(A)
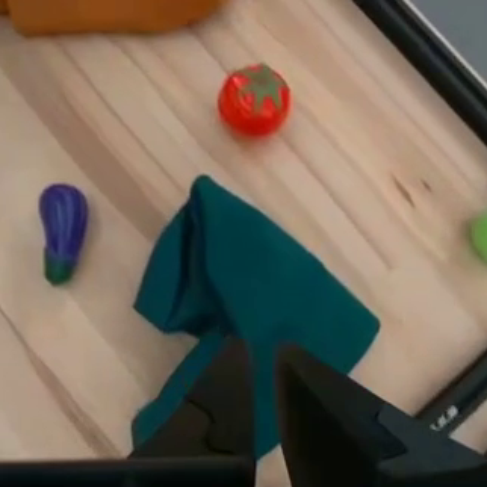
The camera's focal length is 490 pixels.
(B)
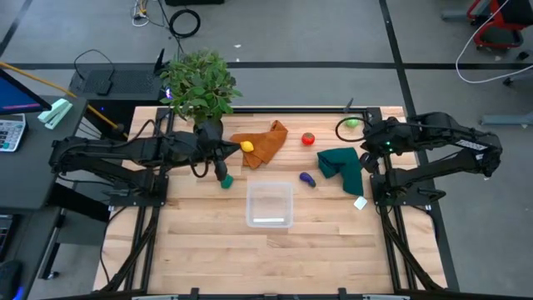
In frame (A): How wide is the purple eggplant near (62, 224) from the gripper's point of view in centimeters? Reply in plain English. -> I'd say 3.0 cm.
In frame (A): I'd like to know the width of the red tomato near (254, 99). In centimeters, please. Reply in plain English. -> That'd be about 5.3 cm.
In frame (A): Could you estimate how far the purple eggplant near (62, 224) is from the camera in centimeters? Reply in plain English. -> It's about 35.3 cm away.
